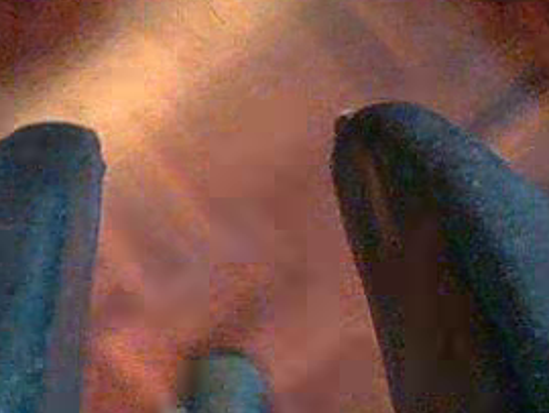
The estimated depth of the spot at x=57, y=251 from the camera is 7 cm.
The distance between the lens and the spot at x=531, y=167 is 67 cm.
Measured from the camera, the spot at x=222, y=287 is 68 cm away.
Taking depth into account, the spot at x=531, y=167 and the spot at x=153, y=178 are 30 cm apart.
